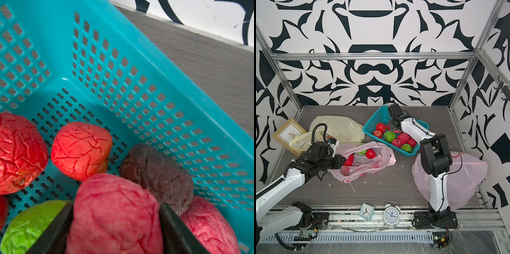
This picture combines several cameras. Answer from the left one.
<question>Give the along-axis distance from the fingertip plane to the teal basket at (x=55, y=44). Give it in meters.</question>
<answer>About 0.107 meters along the axis.</answer>
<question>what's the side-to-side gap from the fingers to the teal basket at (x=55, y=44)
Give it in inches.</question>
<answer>Just about 2.8 inches left.</answer>
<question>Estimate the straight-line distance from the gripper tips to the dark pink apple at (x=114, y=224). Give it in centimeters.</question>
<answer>2.4 centimeters in a straight line.</answer>
